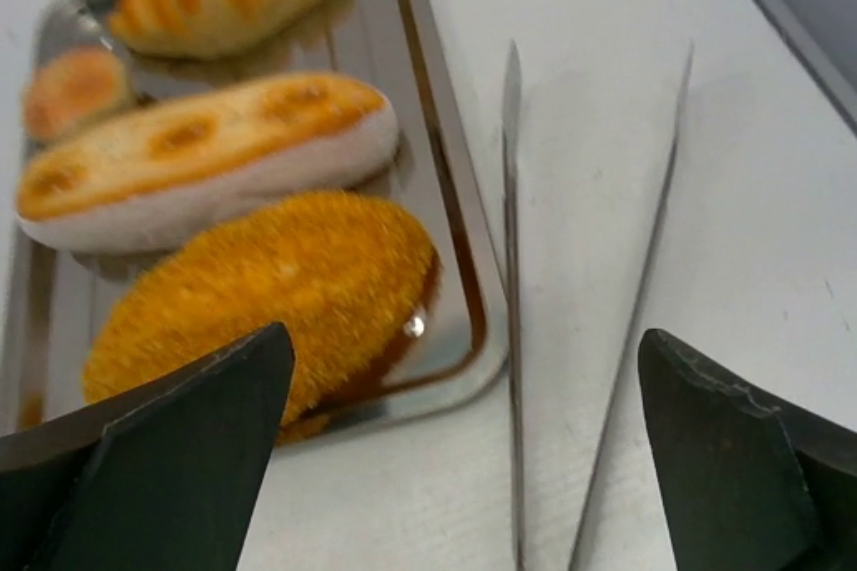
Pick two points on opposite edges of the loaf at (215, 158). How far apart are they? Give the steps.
Real size ≈ 19.8 cm
Endpoints: (20, 224), (388, 101)
Size in pixels = √((388 − 20)² + (224 − 101)²) = 388 px
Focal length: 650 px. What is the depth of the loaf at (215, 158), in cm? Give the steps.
Depth = focal length × real size ÷ size in pixels = 650 × 19.8 ÷ 388 = 33.2 cm
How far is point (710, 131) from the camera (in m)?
0.33
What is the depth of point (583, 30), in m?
0.38
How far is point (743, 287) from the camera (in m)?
0.30
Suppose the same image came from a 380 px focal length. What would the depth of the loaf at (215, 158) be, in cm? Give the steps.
Depth = focal length × real size ÷ size in pixels = 380 × 19.8 ÷ 388 = 19.4 cm
